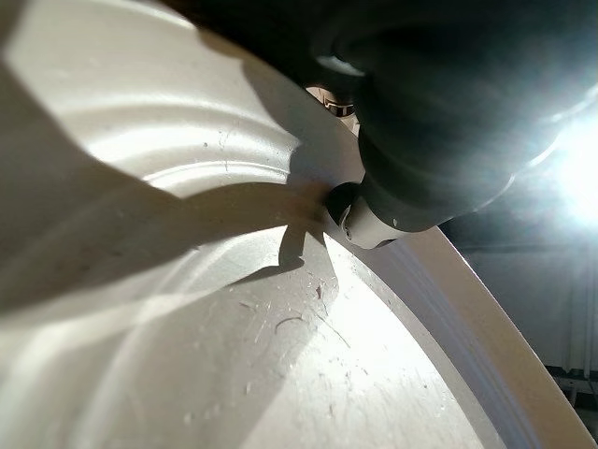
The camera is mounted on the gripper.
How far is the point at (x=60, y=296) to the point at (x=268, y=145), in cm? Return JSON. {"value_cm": 6.8}
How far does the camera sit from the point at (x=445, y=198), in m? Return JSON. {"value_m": 0.062}
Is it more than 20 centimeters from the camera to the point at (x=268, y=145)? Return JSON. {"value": false}
